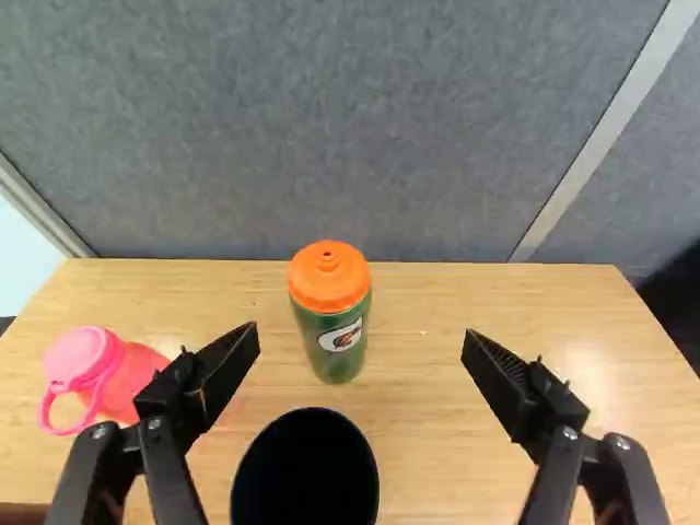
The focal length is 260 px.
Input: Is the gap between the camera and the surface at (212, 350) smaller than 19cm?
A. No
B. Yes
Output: B
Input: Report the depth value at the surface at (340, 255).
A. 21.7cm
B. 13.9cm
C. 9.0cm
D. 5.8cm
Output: A
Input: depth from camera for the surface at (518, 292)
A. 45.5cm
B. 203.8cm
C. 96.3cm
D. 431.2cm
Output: A
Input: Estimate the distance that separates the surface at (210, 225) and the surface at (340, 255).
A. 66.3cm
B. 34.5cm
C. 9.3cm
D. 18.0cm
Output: B
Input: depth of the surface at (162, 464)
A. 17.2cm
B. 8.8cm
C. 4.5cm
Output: B
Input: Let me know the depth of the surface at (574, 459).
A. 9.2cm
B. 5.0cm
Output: A
